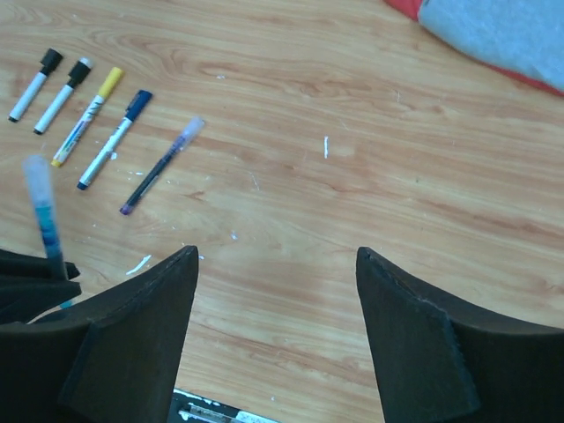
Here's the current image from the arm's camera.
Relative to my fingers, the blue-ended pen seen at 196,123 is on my left.
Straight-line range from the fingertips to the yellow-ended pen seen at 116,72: 381 mm.
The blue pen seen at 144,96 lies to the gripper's left.
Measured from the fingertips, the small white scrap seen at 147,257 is 276 mm away.
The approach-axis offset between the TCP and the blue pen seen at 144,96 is 286 mm.
